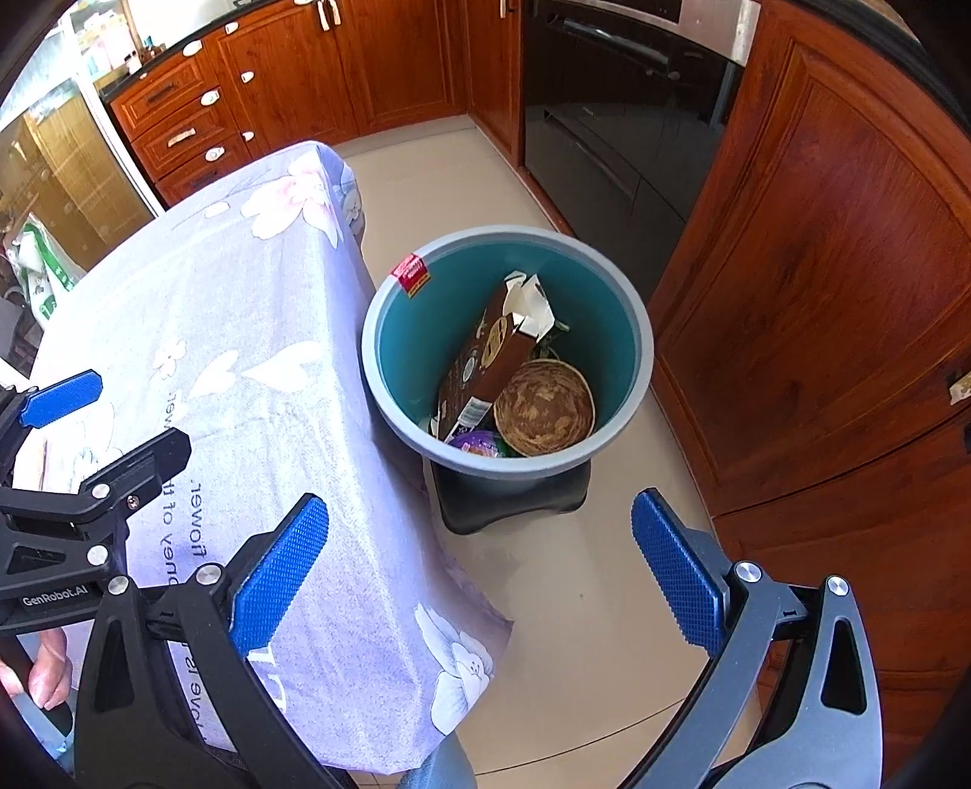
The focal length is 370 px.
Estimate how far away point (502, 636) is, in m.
0.36
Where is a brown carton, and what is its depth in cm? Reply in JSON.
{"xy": [517, 318], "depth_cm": 31.9}
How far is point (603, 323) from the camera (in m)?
0.35
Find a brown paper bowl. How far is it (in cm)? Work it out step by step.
Pixel: (544, 412)
Edges: (495, 420), (590, 392)
Size in the image = √((590 − 495)² + (420 − 392)²) = 99 px
Real size ≈ 10.2 cm
Depth = focal length × real size ÷ size in the image = 370 × 10.2 ÷ 99 = 38.1 cm
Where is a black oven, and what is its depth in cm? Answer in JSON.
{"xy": [629, 102], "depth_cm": 39.7}
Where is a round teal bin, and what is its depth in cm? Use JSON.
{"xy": [412, 338], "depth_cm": 38.2}
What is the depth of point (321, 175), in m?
0.34
